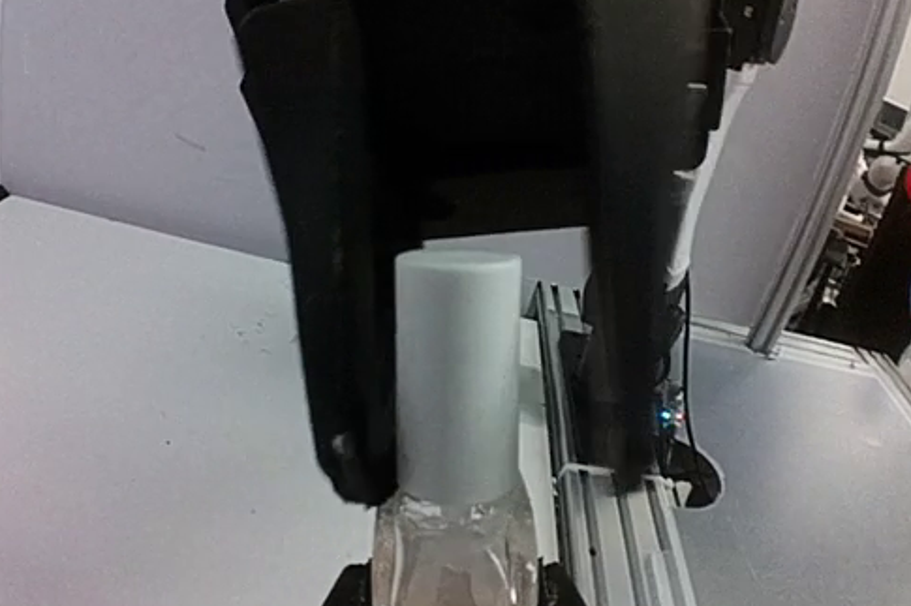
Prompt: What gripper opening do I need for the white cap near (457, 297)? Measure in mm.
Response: Looks like 14 mm.

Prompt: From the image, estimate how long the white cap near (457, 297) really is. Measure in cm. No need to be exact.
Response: About 3 cm, I think.

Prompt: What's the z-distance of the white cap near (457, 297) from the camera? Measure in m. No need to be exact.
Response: About 0.07 m.

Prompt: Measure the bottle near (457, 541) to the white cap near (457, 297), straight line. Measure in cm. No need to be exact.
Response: Somewhere around 3 cm.

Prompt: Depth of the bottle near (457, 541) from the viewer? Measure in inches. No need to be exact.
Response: 3 in or so.

